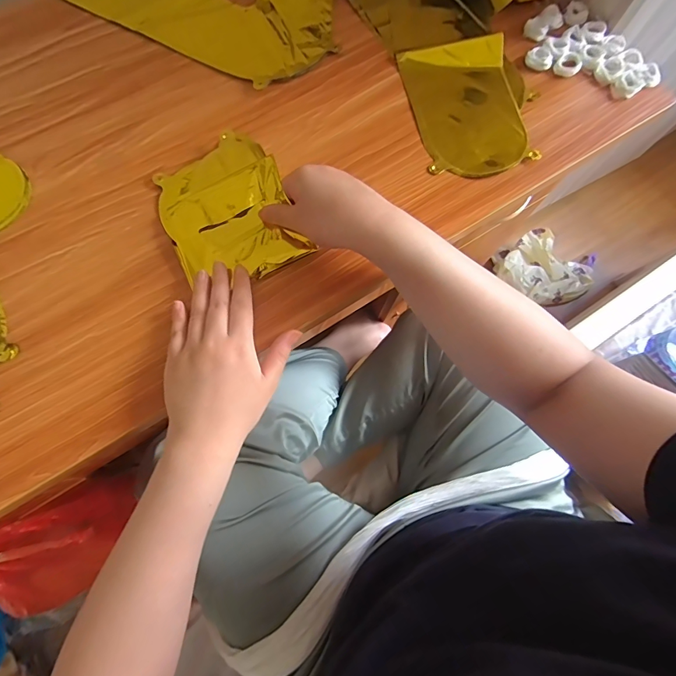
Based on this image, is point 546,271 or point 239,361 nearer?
point 239,361

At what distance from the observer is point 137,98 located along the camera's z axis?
42.5 cm

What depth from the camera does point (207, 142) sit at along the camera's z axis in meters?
0.412

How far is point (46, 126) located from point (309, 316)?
1.192 ft

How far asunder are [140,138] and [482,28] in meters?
0.433

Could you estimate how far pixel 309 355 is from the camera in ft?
2.037

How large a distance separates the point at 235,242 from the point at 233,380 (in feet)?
0.464

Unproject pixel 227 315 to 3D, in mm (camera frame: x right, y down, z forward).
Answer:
(-99, -20, 337)

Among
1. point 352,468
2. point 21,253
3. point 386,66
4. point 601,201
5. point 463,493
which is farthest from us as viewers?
point 601,201

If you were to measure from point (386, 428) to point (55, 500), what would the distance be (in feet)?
1.493

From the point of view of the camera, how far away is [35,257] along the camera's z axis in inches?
14.40

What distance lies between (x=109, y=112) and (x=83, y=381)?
1.001ft

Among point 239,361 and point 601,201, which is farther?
point 601,201

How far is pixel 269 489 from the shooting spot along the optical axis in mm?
475

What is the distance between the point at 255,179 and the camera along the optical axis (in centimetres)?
37.7

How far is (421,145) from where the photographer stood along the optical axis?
42.8 centimetres

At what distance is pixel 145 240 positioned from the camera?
0.377 metres

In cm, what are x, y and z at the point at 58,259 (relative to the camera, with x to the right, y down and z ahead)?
(-27.7, -7.8, 36.8)

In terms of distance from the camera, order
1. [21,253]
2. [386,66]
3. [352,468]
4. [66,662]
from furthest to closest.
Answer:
[352,468] → [386,66] → [21,253] → [66,662]

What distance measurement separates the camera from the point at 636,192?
135.7cm

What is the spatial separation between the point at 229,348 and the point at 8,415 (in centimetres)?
20.5

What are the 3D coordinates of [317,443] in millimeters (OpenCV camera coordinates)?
(-31, 152, 557)

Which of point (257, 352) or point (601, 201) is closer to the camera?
point (257, 352)
